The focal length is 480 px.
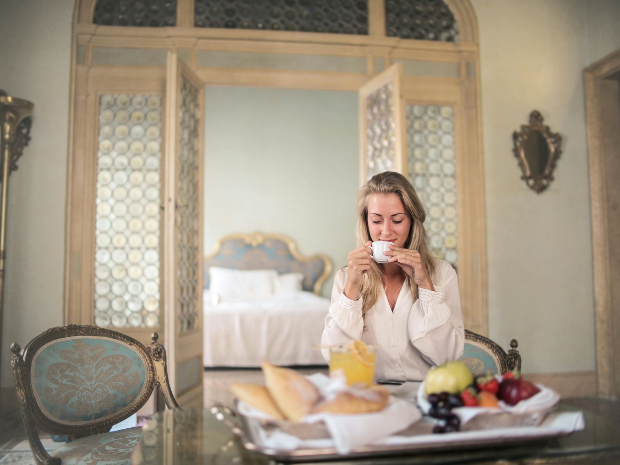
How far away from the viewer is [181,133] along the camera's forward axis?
349 centimetres

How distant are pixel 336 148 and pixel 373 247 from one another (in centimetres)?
542

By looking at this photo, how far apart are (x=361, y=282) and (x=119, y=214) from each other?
8.42 ft

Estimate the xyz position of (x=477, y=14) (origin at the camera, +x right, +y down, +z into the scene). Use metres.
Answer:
(1.36, -1.77, 3.93)

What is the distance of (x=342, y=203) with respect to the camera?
6799mm

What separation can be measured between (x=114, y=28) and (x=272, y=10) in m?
1.23

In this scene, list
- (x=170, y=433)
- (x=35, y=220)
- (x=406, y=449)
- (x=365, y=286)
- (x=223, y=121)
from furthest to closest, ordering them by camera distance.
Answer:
(x=223, y=121), (x=35, y=220), (x=365, y=286), (x=170, y=433), (x=406, y=449)

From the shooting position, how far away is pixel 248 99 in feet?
22.1

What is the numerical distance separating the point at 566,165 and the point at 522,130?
46cm

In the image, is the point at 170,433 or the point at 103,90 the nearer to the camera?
the point at 170,433

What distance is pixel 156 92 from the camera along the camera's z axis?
12.0 feet

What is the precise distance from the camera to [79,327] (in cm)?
167

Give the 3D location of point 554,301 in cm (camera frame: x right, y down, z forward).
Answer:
(194, 55, 386)

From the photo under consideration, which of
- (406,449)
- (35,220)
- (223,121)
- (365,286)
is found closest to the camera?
(406,449)

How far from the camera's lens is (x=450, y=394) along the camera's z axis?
95 cm

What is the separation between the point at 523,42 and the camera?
395 cm

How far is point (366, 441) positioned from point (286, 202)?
19.5ft

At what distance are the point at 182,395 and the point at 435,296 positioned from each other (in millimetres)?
2378

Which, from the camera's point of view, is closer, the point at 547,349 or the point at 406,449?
the point at 406,449

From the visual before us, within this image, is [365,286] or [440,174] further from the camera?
[440,174]

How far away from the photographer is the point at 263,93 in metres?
6.75

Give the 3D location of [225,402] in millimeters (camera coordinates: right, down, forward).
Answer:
(-650, 1299, 3685)

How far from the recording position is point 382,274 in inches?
69.0
